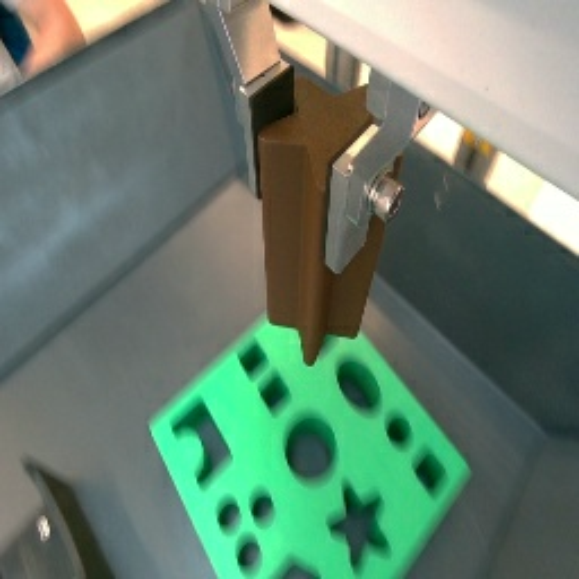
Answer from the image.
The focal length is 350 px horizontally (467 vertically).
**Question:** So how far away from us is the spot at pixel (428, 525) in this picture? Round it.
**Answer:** 33 cm.

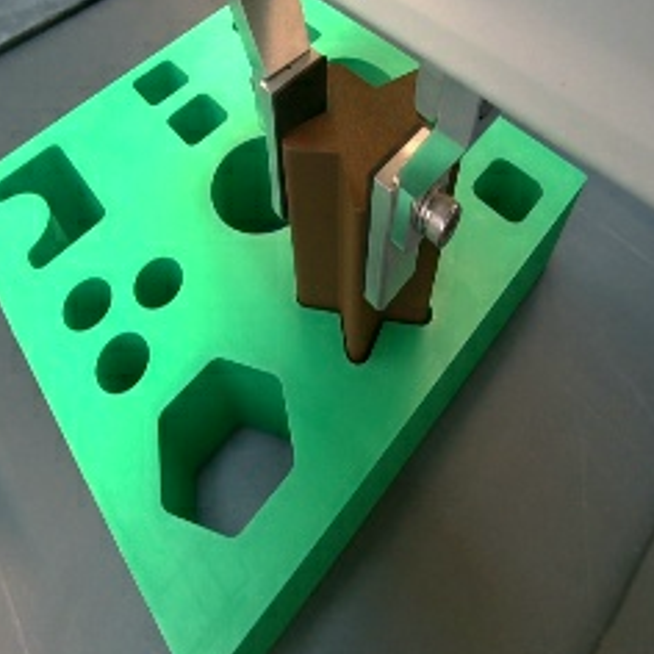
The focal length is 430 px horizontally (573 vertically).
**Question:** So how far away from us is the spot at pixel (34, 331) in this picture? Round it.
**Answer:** 18 cm.

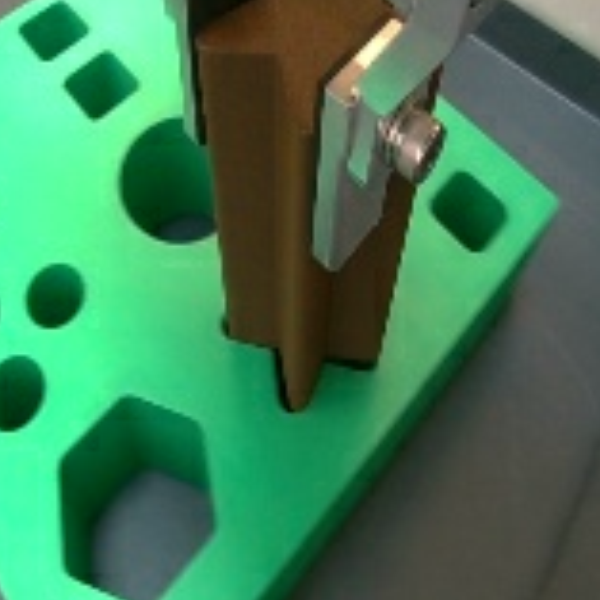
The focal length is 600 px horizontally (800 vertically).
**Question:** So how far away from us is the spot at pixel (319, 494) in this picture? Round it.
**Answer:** 19 cm.

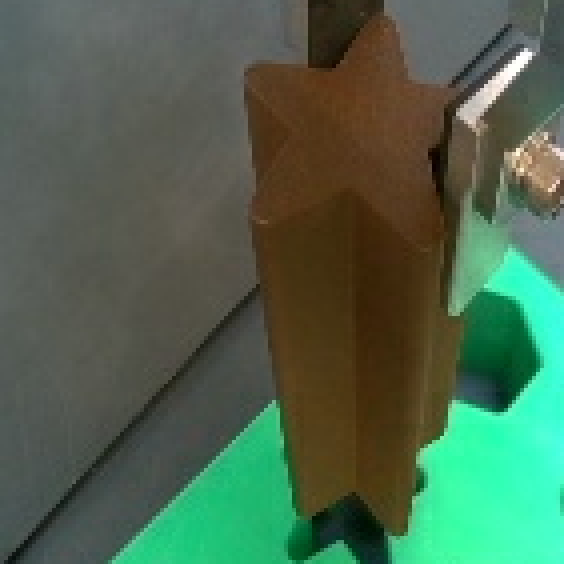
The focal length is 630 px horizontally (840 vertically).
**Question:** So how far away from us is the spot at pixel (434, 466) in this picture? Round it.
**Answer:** 24 cm.

